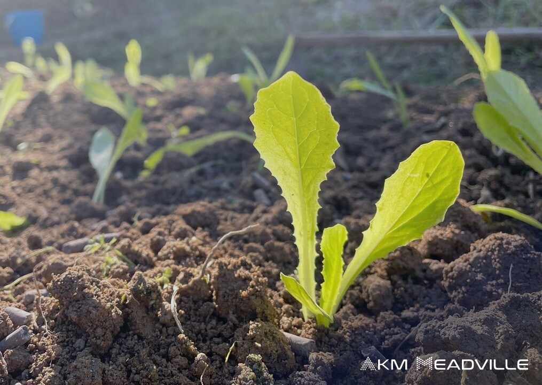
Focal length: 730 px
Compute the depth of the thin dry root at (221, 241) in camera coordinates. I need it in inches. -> The camera is 11.7 inches from the thin dry root at (221, 241).
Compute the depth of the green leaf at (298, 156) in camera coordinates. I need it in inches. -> The camera is 10.0 inches from the green leaf at (298, 156).
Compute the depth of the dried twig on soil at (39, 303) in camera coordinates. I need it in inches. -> The camera is 10.5 inches from the dried twig on soil at (39, 303).
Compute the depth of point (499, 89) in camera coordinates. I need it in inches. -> The camera is 11.8 inches from point (499, 89).
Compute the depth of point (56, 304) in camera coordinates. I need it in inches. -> The camera is 10.6 inches from point (56, 304).
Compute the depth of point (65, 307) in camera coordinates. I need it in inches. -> The camera is 10.4 inches from point (65, 307).
